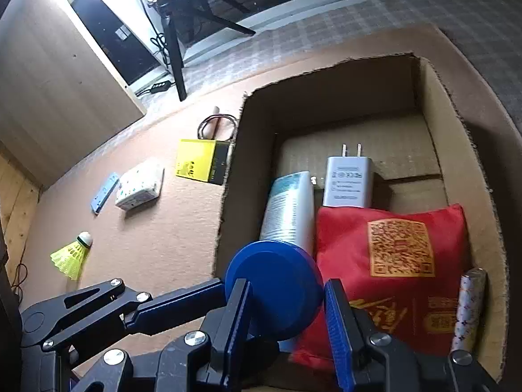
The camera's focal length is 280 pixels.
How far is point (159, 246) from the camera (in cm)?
29.9
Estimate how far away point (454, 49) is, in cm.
24.7
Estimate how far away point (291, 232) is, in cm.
19.8
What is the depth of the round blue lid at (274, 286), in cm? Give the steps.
Physical size ~ 4.7 cm
Endpoints: (248, 245), (303, 329)
Apparent size = sqrt((303 - 248)**2 + (329 - 245)**2) = 100 px
Distance = focal length * physical size / apparent size = 280 * 4.7 / 100 = 13.2 cm
